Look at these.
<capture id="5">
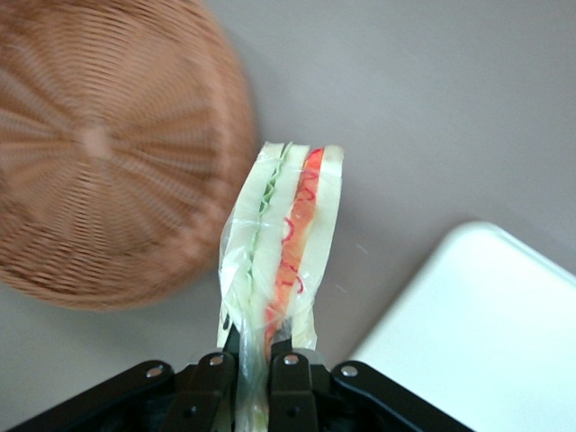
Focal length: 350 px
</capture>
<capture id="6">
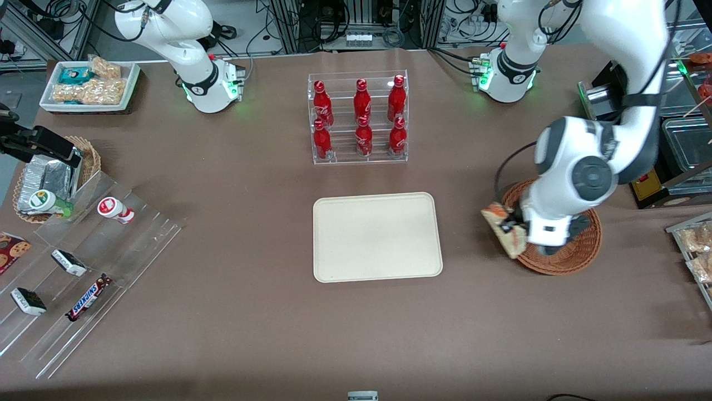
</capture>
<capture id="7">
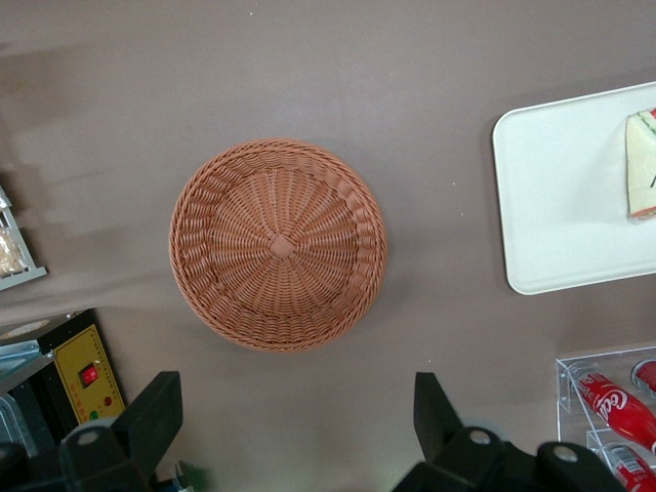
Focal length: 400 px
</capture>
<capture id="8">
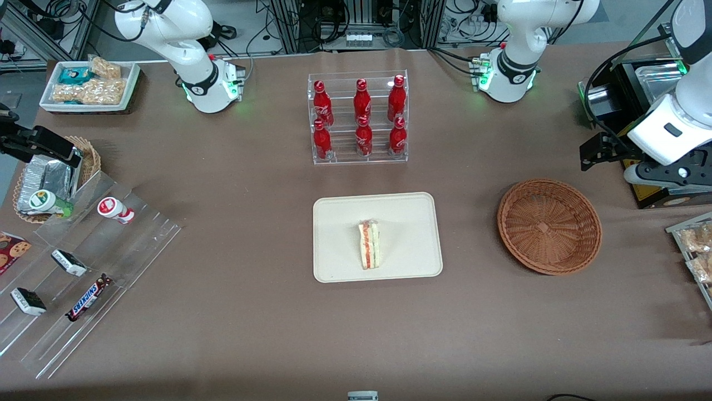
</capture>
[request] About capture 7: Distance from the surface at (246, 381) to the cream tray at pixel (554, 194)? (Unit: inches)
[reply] The distance is about 21.4 inches.
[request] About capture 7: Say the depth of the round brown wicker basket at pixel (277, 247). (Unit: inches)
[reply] About 22.7 inches from the camera.
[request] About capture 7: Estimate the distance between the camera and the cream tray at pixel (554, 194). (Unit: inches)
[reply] The cream tray at pixel (554, 194) sits about 22.1 inches away.
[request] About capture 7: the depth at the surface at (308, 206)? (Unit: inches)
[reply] It's 22.2 inches away.
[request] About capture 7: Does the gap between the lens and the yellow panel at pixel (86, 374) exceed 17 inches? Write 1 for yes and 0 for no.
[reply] 1
